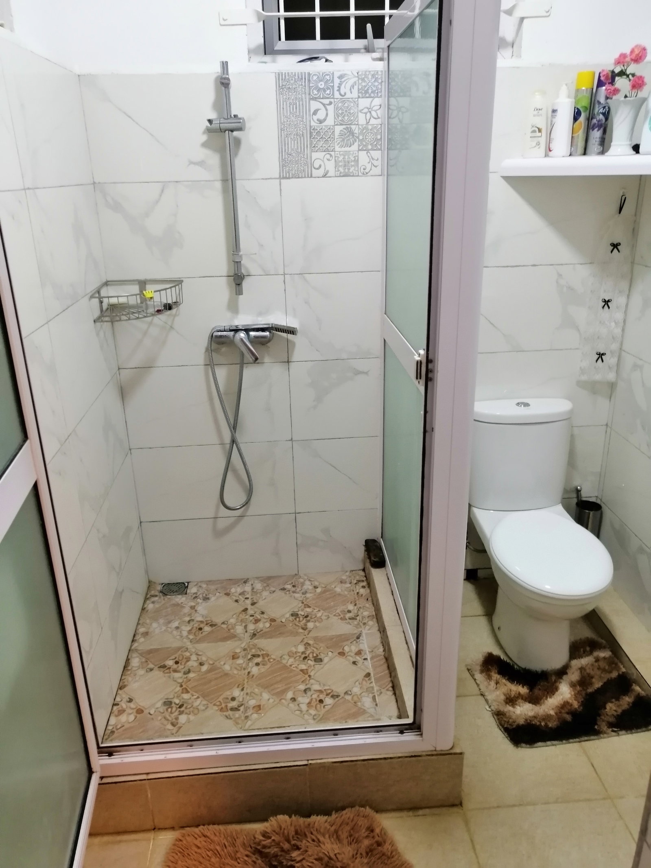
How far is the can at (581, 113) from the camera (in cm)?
198.4
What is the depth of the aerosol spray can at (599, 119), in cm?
198.8
